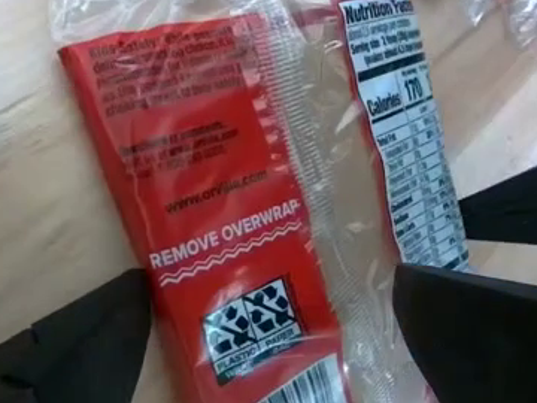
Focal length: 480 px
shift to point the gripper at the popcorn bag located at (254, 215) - left: 0.1 inches / up: 0.7 inches
